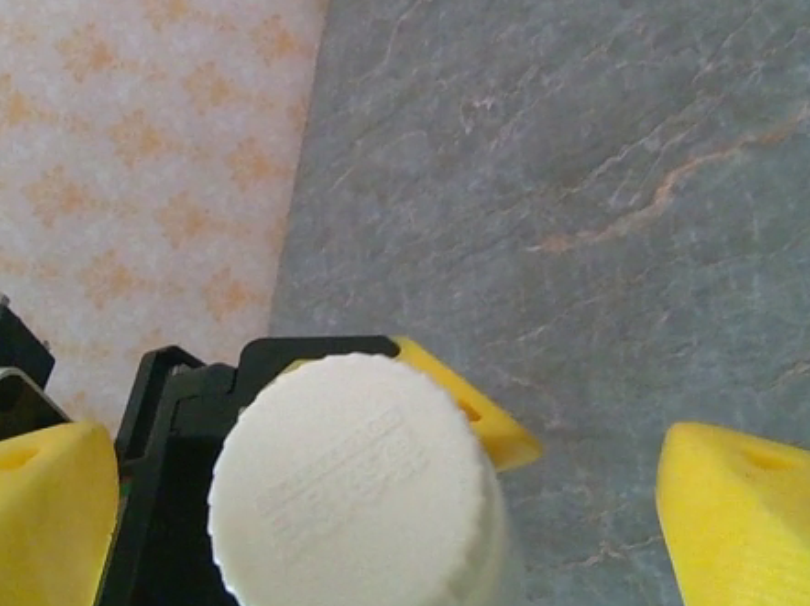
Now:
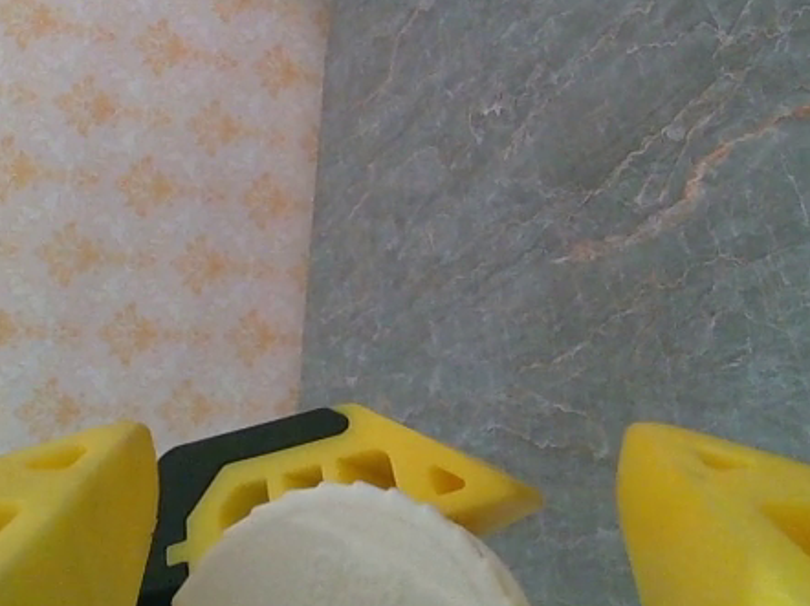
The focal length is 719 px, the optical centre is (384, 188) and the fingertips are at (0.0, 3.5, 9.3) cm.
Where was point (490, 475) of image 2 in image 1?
[500, 416]
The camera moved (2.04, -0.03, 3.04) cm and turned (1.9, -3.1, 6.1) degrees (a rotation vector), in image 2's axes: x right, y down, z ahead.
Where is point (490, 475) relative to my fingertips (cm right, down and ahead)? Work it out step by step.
Same point in image 1: (500, 416)
Lens distortion: small
With the camera's turn undone = (500, 416) rotated by (-1.9, 3.1, -6.1) degrees = (567, 429)
Shift in x = 567 − 490 = 77 px
Pixels from centre = 567 − 384 = 183 px
Depth = (focal length × move right − pixels from centre × move ahead) ÷ shift = (719 × 2.04 − 183 × 3.04) ÷ 77 = (1466.76 − 556.32) ÷ 77 = 910.44 ÷ 77 = 11.8 cm
Right of the camera = (x − centre x) × depth ÷ focal length = (490 − 384) × 11.8 ÷ 719 = 1.7 cm
Down from the camera = (y − centre y) × depth ÷ focal length = (475 − 188) × 11.8 ÷ 719 = 4.7 cm
From the fingertips = (right, down, depth) − fingertips = (1.7, 4.7, 11.8) − (0.0, 3.5, 9.3) = (1.7, 1.2, 2.5) cm
Would closing now pinch that exact spot? no
